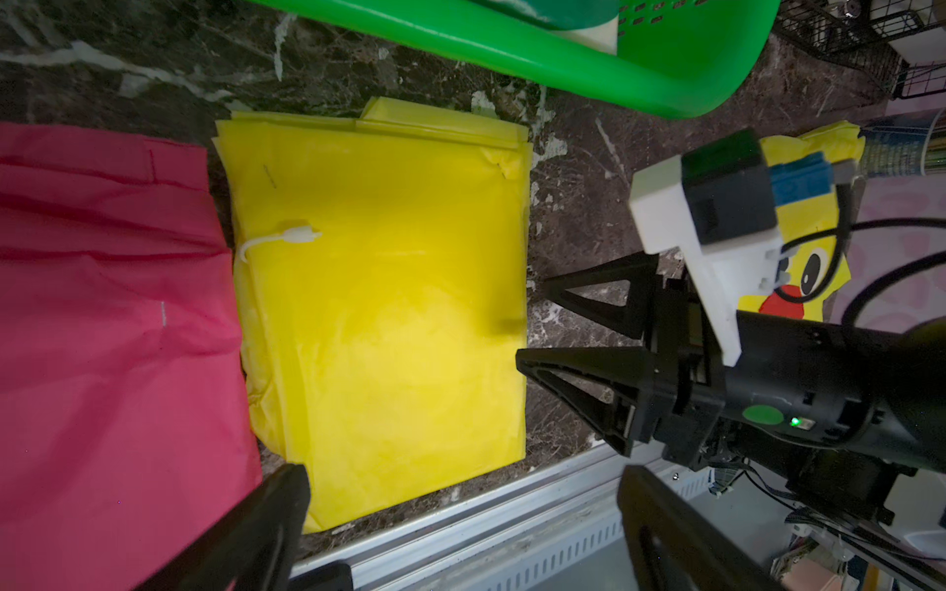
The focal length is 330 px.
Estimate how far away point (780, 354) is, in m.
0.164
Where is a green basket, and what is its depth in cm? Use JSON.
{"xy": [688, 44], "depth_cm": 18.7}
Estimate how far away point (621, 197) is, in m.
0.288
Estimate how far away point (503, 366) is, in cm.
24.9
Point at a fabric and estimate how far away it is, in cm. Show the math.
Position in the image: (382, 312)
Endpoints: (368, 105), (417, 496)
Size in the image = √((417 - 368)² + (496 - 105)²) = 394 px
Actual size ≈ 24.1 cm
Distance from the camera = focal length × actual size / size in the image = 330 × 24.1 / 394 = 20.2 cm
